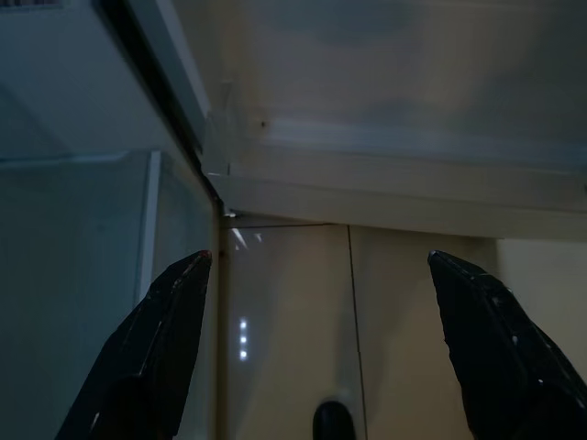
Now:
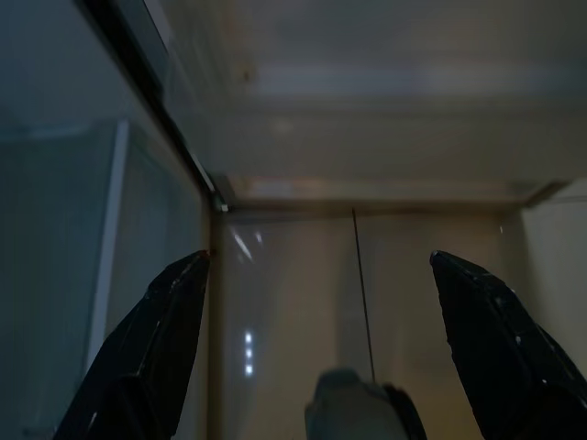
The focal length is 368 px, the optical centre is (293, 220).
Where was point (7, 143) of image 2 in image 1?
[56, 165]
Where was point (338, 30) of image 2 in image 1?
[343, 97]
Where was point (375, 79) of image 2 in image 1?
[371, 133]
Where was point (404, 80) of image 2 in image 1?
[396, 135]
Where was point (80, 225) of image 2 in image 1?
[118, 241]
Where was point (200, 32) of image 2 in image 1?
[230, 99]
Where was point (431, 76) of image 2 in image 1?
[418, 134]
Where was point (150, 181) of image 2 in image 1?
[175, 201]
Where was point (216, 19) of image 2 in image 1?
[243, 83]
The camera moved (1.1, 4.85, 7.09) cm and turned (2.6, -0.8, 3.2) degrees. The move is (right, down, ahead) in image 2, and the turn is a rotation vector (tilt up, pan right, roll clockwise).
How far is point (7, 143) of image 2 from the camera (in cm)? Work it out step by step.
In image 1: (56, 165)
Lens distortion: small
Without the rotation = (56, 165) rotated by (-2.6, 0.8, -3.2) degrees = (62, 195)
Shift in x = 62 − 7 = 55 px
Pixels from centre = 62 − 293 = -231 px
Depth = (focal length × move right − pixels from centre × move ahead) ÷ shift = (368 × 1.1 − (-231) × 7.09) ÷ 55 = (404.8 − (-1637.79)) ÷ 55 = 2042.59 ÷ 55 = 37.1 cm
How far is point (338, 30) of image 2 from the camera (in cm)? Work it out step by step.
In image 1: (343, 97)
Lens distortion: small
Without the rotation = (343, 97) rotated by (-2.6, 0.8, -3.2) degrees = (341, 112)
Shift in y = 112 − 30 = 82 px
Pixels from centre = 112 − 220 = -108 px
Depth = (focal length × move down − pixels from centre × move ahead) ÷ shift = (368 × 4.85 − (-108) × 7.09) ÷ 82 = (1784.8 − (-765.72)) ÷ 82 = 2550.52 ÷ 82 = 31.1 cm
